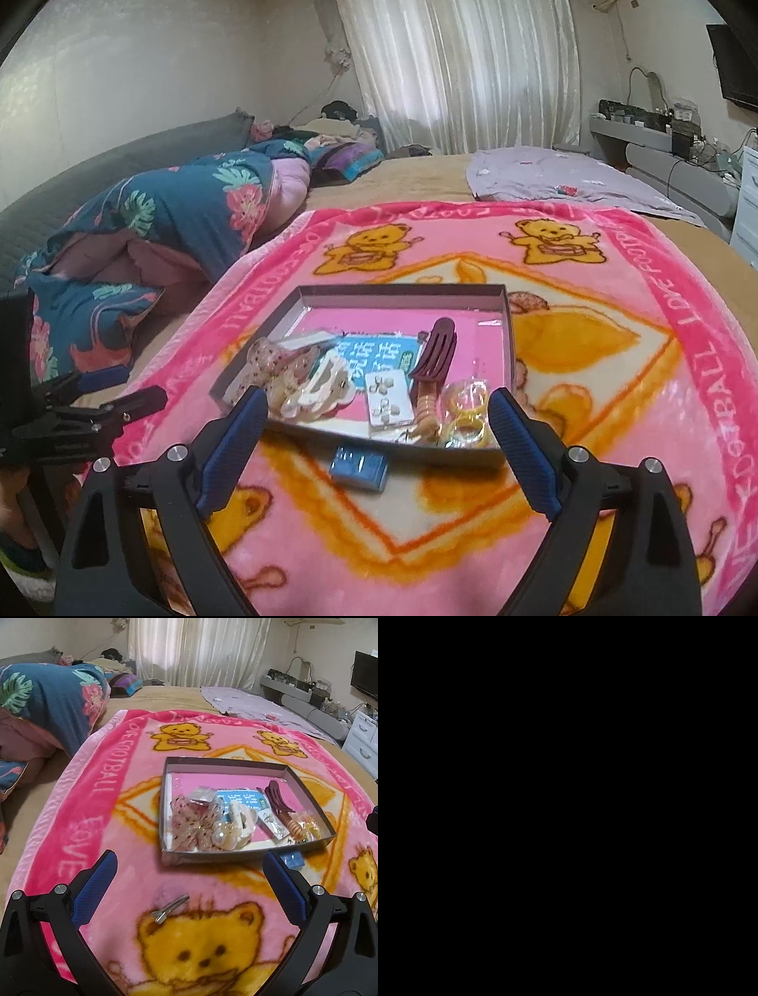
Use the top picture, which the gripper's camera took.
The distance from the camera to the box at (406, 293) exceeds that to the small blue case at (359, 468) by 7.6 inches.
The camera sees the surface at (273, 557) at a depth of 6.4 inches.
distance from the small blue case at (359, 468) to the box at (406, 293) is roughly 9.7 inches
Seen from the camera, of the surface at (323, 119) and the surface at (135, 308) the further one is the surface at (323, 119).
In the comparison between the surface at (179, 439) and the surface at (562, 106), the closer to the camera is the surface at (179, 439).
